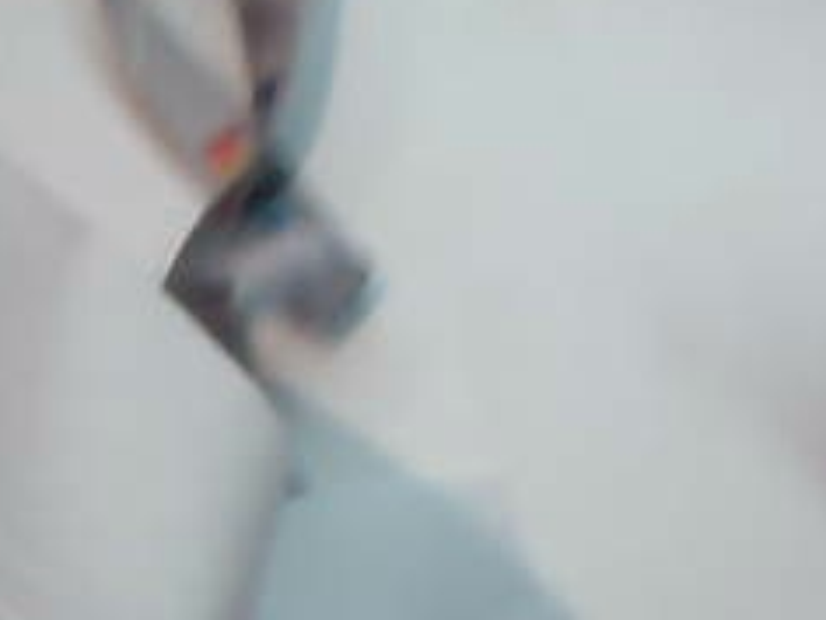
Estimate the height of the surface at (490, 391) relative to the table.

0.0 cm.

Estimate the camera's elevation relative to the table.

24.4 cm.

